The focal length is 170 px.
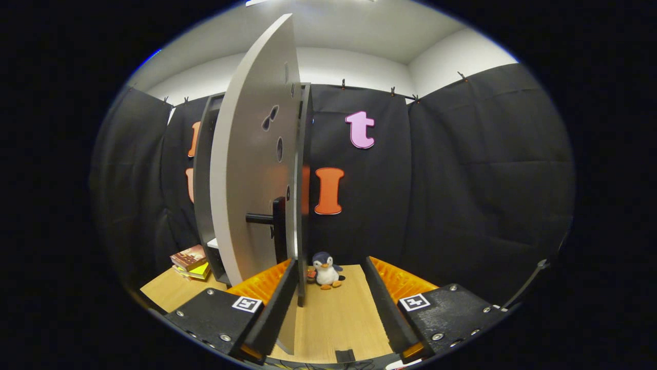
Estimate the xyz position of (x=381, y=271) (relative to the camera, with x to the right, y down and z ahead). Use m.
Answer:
(0.041, 0.077, 0.123)

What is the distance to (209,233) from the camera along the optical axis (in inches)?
20.05

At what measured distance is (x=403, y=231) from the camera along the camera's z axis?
1037 mm

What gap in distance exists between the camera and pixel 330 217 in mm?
956

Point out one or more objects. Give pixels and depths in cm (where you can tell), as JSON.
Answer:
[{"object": "counter", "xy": [333, 319]}, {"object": "toy penguin", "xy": [326, 271], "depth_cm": 67.2}, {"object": "handle", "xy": [269, 218]}]

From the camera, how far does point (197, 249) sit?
0.709 meters

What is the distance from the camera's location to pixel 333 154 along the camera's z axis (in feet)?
3.048

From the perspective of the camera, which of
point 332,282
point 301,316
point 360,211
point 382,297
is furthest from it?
point 360,211

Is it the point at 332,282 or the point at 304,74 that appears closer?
the point at 332,282

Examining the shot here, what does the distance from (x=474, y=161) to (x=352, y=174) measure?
0.687m

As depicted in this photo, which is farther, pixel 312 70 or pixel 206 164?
pixel 312 70

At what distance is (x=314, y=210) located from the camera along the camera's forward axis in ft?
3.079

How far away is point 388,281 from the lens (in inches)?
4.18

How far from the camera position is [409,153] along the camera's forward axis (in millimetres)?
992

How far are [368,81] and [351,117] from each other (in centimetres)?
56.3

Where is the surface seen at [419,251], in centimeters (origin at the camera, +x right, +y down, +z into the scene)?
(56.9, 44.8, 94.4)

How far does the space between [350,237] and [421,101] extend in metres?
1.159

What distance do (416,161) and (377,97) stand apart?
564mm
